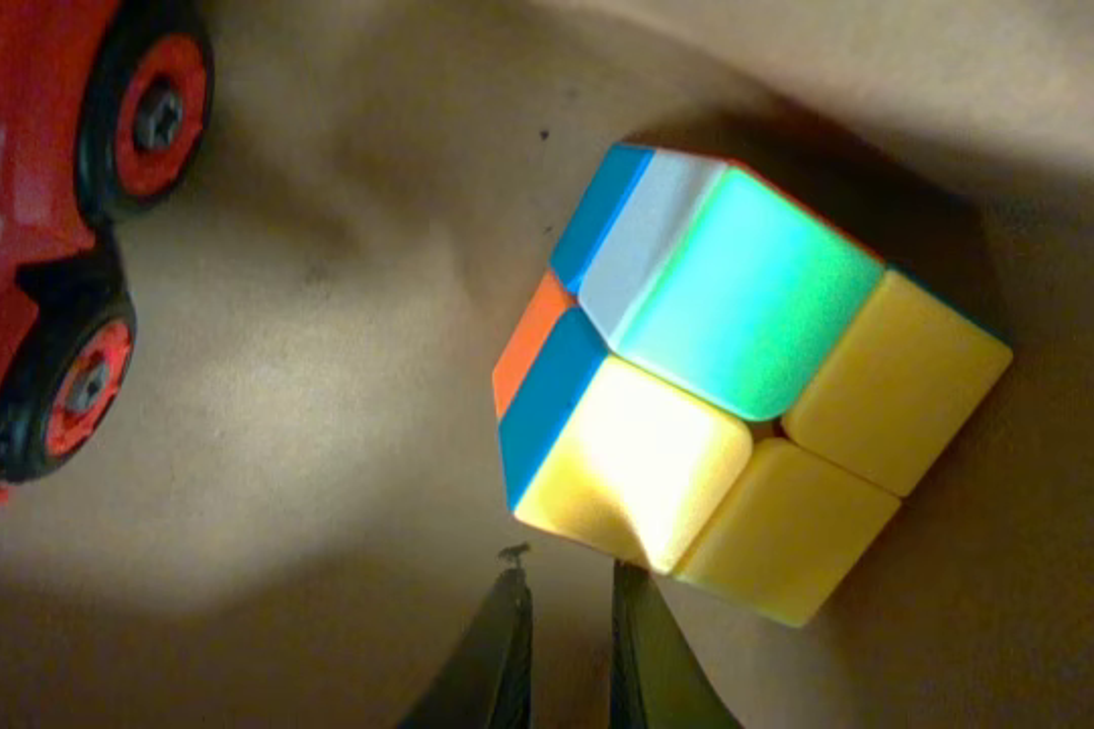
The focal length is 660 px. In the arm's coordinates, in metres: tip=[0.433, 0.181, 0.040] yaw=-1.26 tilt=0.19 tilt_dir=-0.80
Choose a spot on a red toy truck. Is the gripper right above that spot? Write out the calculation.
Red toy truck: pixel (61, 84)
Where the gripper would land: (517, 459)
Gap right in the image: about -0.052 m
Gap up in the image: about 0.069 m
Image right, in the arm's axes = (cos(yaw), sin(yaw)) = (cos(-1.26), sin(-1.26)) = (0.306, -0.952)
Image up, in the arm's axes = (-sin(yaw), cos(yaw)) = (0.952, 0.306)
Move = gap right * image right + gap up * image up = -0.052 * (0.306, -0.952) + 0.069 * (0.952, 0.306) = (0.050, 0.071) m
New position = tip + move = (0.433, 0.181) + (0.050, 0.071) = (0.483, 0.252) m
Length of the move = sqrt(0.050^2 + 0.071^2) = 0.087 m
Lined up (within 0.02 m)? 0.087 >= 0.02, so no
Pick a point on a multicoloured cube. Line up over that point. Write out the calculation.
Multicoloured cube: pixel (718, 316)
Where the gripper would land: (517, 459)
Gap right in the image: about 0.022 m
Gap up in the image: about 0.042 m
Image right, in the arm's axes = (cos(yaw), sin(yaw)) = (cos(-1.26), sin(-1.26)) = (0.306, -0.952)
Image up, in the arm's axes = (-sin(yaw), cos(yaw)) = (0.952, 0.306)
Move = gap right * image right + gap up * image up = 0.022 * (0.306, -0.952) + 0.042 * (0.952, 0.306) = (0.047, -0.008) m
New position = tip + move = (0.433, 0.181) + (0.047, -0.008) = (0.480, 0.173) m
Length of the move = sqrt(0.047^2 + (-0.008)^2) = 0.048 m
Lined up before the move (within 0.02 m)? 0.048 >= 0.02, so no
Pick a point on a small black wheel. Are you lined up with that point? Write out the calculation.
Small black wheel: pixel (146, 104)
Where the gripper would land: (517, 459)
Gap right in the image: about -0.049 m
Gap up in the image: about 0.068 m
Image right, in the arm's axes = (cos(yaw), sin(yaw)) = (cos(-1.26), sin(-1.26)) = (0.306, -0.952)
Image up, in the arm's axes = (-sin(yaw), cos(yaw)) = (0.952, 0.306)
Move = gap right * image right + gap up * image up = -0.049 * (0.306, -0.952) + 0.068 * (0.952, 0.306) = (0.050, 0.067) m
New position = tip + move = (0.433, 0.181) + (0.050, 0.067) = (0.483, 0.248) m
Length of the move = sqrt(0.050^2 + 0.067^2) = 0.084 m
Lined up (within 0.02 m)? 0.084 >= 0.02, so no
